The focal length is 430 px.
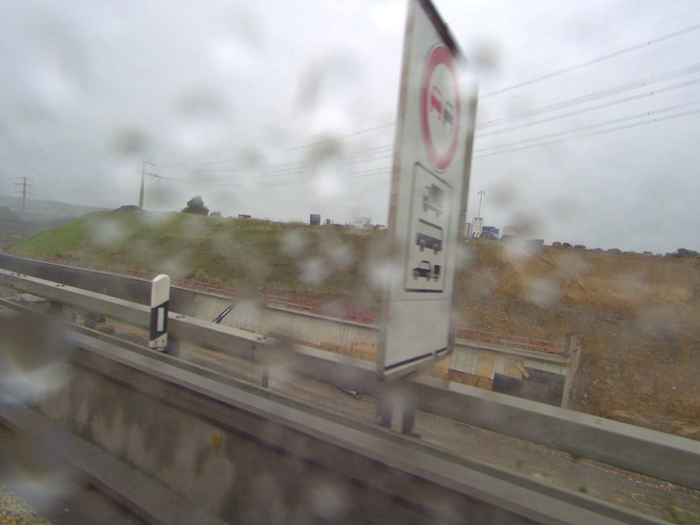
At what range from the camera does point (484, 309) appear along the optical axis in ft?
135

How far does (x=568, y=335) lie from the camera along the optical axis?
33992 millimetres

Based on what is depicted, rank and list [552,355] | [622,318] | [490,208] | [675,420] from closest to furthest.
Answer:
[490,208], [552,355], [675,420], [622,318]

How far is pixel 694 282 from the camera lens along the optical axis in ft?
155

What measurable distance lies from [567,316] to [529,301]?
181 inches

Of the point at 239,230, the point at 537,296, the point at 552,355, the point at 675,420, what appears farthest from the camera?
the point at 239,230

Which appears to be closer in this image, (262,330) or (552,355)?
(552,355)

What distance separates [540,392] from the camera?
32.6 m

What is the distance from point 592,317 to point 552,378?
1591 centimetres

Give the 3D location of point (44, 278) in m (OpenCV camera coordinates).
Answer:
(-3.34, 0.17, 4.62)

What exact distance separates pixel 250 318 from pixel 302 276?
883 cm

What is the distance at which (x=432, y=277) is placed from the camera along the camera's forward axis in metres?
2.65

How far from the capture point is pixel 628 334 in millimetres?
43967

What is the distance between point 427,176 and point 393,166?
213 millimetres

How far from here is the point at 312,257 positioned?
59.7m

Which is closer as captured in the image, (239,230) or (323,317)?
(323,317)

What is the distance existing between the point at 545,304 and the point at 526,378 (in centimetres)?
1077

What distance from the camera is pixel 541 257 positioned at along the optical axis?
5204cm

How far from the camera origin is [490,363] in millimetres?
34994

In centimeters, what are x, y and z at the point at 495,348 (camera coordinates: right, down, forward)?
(1154, 660, 3461)

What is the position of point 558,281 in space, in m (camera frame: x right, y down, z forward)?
(22.65, 1.99, 47.61)

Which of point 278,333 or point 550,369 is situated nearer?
point 550,369

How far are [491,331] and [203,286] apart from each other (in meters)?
37.8
